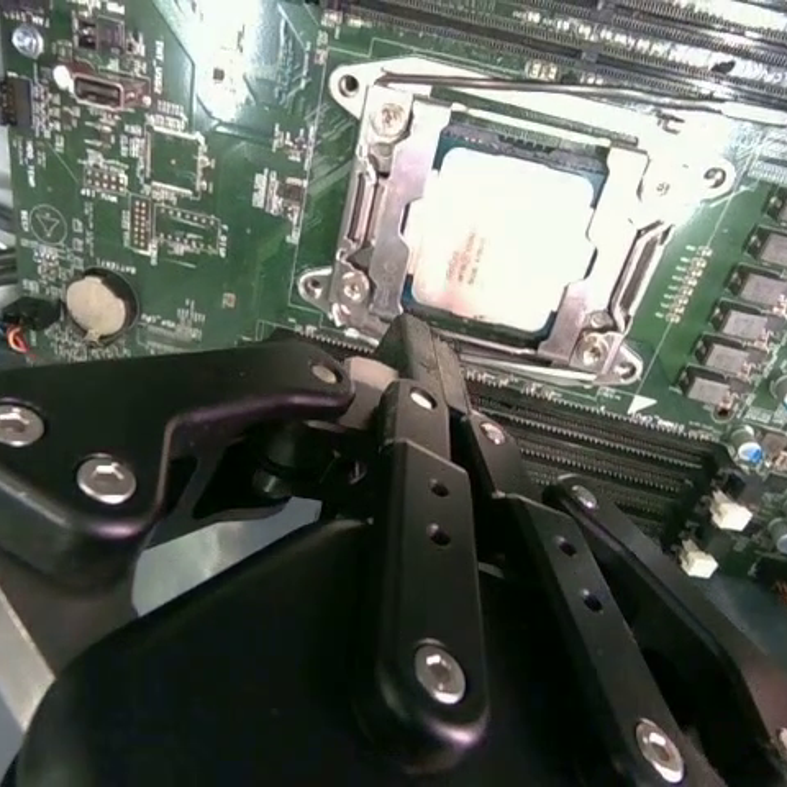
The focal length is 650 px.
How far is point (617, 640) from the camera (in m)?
0.080
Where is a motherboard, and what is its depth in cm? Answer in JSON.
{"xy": [176, 164], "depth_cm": 18.4}
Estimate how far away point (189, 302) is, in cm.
20.4
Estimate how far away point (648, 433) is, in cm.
19.8
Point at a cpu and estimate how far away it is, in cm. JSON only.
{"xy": [512, 228], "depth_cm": 16.9}
